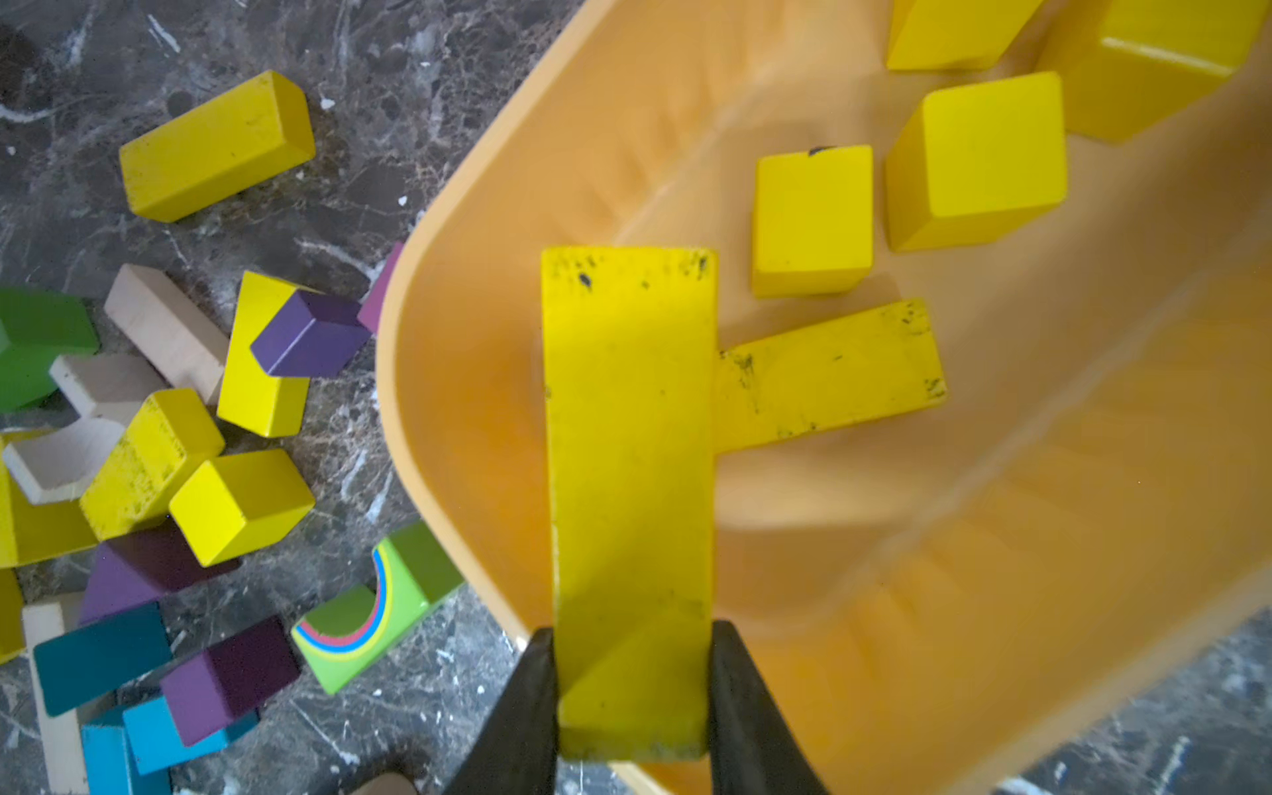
dist the yellow bar at pixel (629, 302) to the small cube at pixel (240, 503), in cm? 18.9
How long do you think the yellow bar at pixel (629, 302) is, in cm? 8.6
How wide is the yellow bar at pixel (629, 302), for grasping purposes, in cm? 2.8
